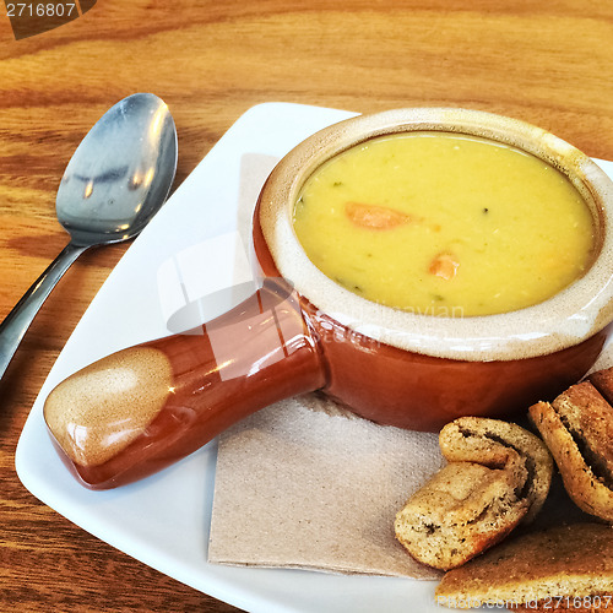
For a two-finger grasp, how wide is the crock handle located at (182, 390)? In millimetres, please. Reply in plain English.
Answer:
Maybe 36 millimetres.
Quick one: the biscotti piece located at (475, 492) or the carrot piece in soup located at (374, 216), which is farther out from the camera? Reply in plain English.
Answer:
The farther one is the carrot piece in soup.
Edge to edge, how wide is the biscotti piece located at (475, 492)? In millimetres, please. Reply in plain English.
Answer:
Just about 35 millimetres.
